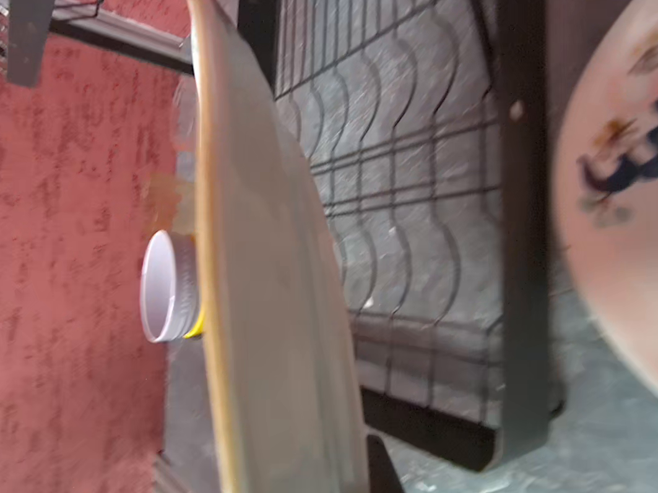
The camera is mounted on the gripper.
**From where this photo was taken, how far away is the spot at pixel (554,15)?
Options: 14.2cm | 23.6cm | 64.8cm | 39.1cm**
23.6cm

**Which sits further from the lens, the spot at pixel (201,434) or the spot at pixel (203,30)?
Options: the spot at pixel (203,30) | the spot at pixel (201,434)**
the spot at pixel (201,434)

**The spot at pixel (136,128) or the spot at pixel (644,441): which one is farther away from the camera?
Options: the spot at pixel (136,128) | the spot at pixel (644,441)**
the spot at pixel (136,128)

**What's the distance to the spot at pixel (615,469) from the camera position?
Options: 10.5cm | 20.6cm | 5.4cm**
20.6cm

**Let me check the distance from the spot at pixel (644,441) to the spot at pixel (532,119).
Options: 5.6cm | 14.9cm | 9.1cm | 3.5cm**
14.9cm

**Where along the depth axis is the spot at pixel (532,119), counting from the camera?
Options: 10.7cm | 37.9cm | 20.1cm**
20.1cm

